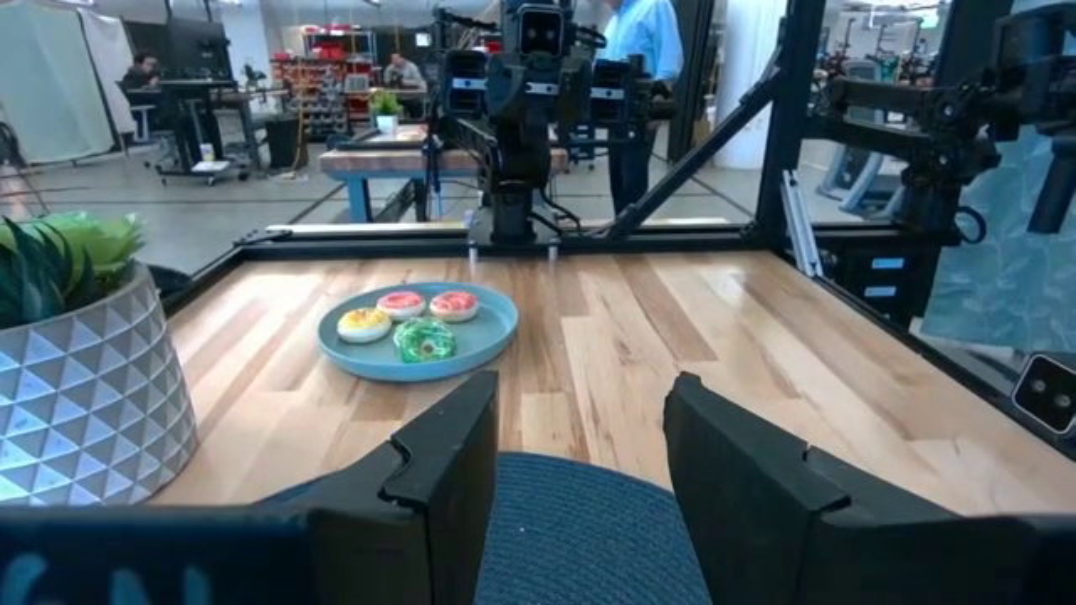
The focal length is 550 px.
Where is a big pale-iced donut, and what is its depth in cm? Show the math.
Position in the image: (400, 303)
Edge pixels: (377, 305), (424, 305)
Size in the image = 424 − 377 = 47 px
Physical size ≈ 4.7 cm
Distance from the camera = focal length × physical size ÷ size in the image = 550 × 4.7 ÷ 47 = 55.0 cm
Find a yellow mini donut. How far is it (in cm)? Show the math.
Position in the image: (363, 325)
Edge pixels: (337, 326), (390, 326)
Size in the image = 390 − 337 = 53 px
Physical size ≈ 5.0 cm
Distance from the camera = focal length × physical size ÷ size in the image = 550 × 5.0 ÷ 53 = 51.9 cm
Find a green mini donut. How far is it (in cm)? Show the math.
Position in the image: (424, 338)
Edge pixels: (394, 340), (454, 340)
Size in the image = 454 − 394 = 60 px
Physical size ≈ 5.5 cm
Distance from the camera = focal length × physical size ÷ size in the image = 550 × 5.5 ÷ 60 = 50.4 cm
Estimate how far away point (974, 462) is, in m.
0.356
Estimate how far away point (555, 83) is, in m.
0.536
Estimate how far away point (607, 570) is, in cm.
28.0
